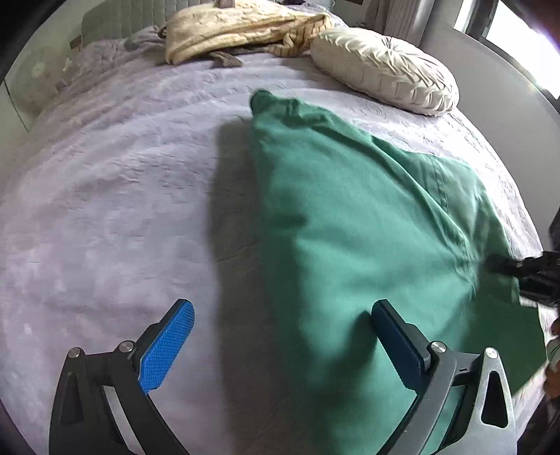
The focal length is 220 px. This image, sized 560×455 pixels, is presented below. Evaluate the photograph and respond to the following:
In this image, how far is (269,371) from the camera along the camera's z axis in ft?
0.454

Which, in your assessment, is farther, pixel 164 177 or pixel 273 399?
pixel 164 177

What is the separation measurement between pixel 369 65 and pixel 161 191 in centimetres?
40.4

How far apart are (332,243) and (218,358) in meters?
0.118

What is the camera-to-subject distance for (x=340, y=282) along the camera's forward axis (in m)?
0.120

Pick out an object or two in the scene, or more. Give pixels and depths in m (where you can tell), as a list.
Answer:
- cream round pleated pillow [381,70]: 0.278 m
- cream striped blanket [238,27]
- large green garment [350,217]: 0.137 m
- lilac bedspread [112,182]: 0.199 m

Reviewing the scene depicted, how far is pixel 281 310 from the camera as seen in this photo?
123mm

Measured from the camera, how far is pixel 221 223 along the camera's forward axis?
18.3 centimetres

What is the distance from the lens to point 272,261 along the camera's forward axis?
0.139 m

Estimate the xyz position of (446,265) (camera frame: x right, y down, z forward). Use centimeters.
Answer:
(13.2, 2.2, 13.7)

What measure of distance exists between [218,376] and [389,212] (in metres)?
0.178

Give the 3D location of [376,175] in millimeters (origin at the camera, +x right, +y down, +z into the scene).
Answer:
(75, -49, 155)

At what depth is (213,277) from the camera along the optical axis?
0.165 m

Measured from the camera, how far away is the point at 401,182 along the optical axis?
0.155 metres

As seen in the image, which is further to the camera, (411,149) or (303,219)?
(411,149)

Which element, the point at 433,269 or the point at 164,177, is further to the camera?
the point at 164,177

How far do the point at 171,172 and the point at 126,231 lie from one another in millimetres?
79

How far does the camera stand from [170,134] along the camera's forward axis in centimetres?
24.0
